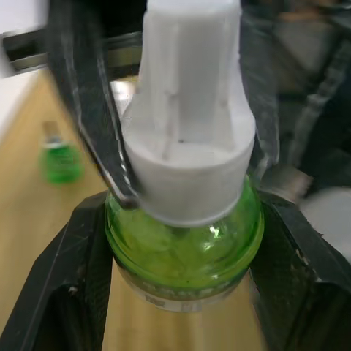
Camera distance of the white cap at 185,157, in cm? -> 5.2
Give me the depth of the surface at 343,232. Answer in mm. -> 305
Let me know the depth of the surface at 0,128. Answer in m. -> 0.410
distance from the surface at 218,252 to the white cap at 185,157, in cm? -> 2.6
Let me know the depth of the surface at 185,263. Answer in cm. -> 6.5
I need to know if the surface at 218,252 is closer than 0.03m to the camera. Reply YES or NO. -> NO.
